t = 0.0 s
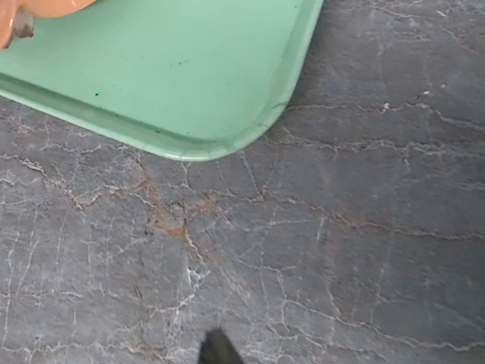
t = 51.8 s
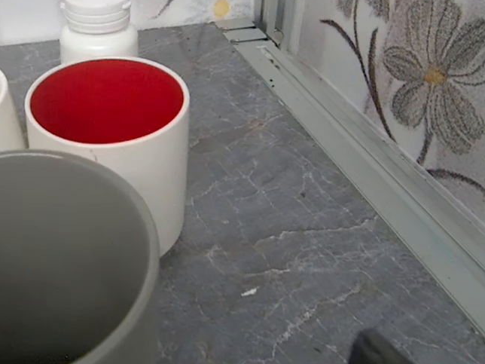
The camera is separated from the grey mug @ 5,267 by 7 in.
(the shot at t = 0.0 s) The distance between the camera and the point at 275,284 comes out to 9 in.
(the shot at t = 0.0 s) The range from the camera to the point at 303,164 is 10 in.
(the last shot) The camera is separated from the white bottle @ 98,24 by 11 in.
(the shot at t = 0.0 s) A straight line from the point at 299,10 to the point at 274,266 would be 4 in long.
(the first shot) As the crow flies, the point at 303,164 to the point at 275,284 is 2 in.
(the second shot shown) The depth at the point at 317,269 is 12 in.
